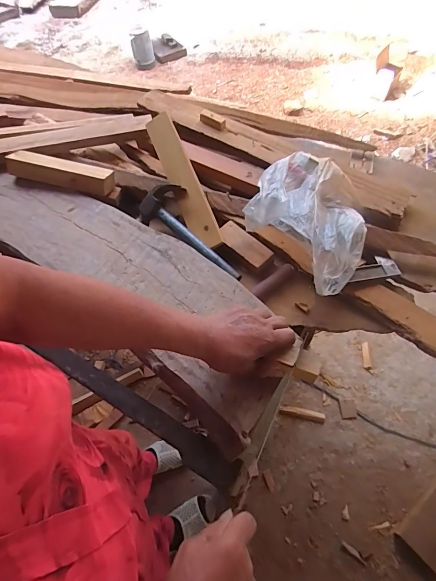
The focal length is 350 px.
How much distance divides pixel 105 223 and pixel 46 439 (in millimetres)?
464

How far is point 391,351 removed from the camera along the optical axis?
124.1cm

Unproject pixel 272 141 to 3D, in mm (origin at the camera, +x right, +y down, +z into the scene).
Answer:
(116, -315, 729)

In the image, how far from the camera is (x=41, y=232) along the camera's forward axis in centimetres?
60.9

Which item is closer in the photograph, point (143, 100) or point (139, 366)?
point (143, 100)

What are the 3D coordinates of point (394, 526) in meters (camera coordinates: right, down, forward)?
(0.505, 0.674, 0.990)

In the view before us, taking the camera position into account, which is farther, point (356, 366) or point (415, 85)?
point (415, 85)

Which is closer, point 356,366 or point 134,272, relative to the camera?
point 134,272

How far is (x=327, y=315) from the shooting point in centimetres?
55.9

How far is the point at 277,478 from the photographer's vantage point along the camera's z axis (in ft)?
3.488

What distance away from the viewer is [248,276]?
1.983 ft

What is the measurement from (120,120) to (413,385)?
3.936ft

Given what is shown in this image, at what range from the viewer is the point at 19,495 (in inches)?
7.02

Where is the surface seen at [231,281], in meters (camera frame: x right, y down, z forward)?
(0.021, -0.013, 0.532)

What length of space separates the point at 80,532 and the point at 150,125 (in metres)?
0.669

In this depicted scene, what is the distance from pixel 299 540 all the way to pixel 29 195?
44.28 inches

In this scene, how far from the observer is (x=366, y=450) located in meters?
1.082

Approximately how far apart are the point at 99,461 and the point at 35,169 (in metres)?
0.579

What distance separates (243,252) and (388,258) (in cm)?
24.7

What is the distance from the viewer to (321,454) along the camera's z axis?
1.088 metres

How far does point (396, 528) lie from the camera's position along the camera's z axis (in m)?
0.986

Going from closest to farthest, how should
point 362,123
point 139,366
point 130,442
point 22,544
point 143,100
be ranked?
point 22,544 < point 130,442 < point 143,100 < point 139,366 < point 362,123

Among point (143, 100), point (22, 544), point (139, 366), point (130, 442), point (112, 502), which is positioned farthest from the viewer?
point (139, 366)
